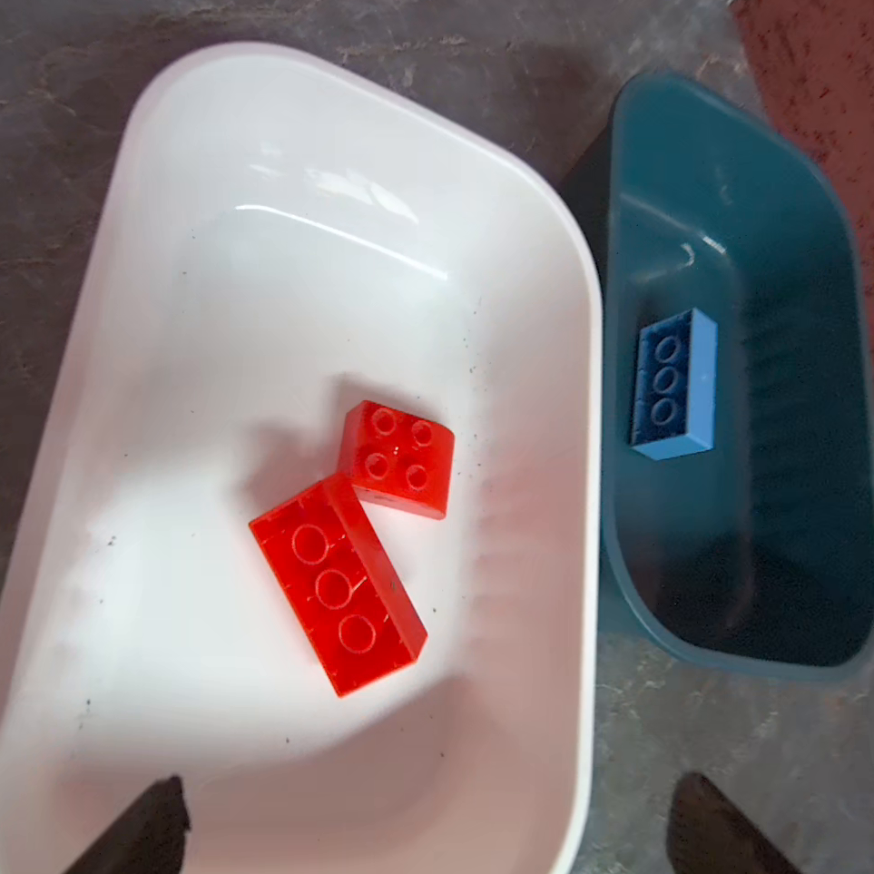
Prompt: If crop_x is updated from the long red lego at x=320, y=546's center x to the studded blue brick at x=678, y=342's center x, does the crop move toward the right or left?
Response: Right.

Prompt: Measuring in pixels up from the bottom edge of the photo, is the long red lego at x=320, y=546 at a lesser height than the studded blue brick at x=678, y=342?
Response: Yes.

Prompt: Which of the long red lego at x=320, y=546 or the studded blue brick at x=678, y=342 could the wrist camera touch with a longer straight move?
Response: The studded blue brick.

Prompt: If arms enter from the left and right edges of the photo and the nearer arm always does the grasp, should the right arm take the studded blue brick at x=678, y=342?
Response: Yes.

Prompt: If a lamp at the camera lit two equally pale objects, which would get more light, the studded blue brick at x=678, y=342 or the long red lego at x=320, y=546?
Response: The long red lego.

